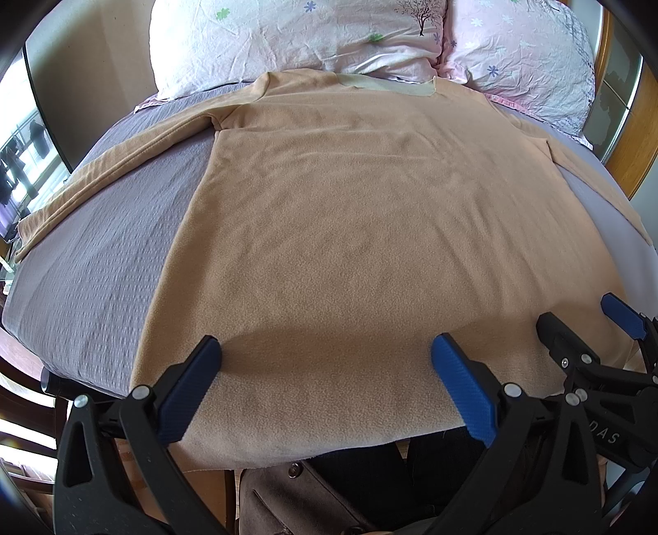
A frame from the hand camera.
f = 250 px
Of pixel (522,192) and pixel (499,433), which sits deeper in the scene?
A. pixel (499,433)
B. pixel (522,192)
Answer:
B
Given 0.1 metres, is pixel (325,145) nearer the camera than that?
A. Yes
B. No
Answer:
B
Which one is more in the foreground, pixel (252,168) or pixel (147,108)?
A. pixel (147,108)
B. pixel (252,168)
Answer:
B
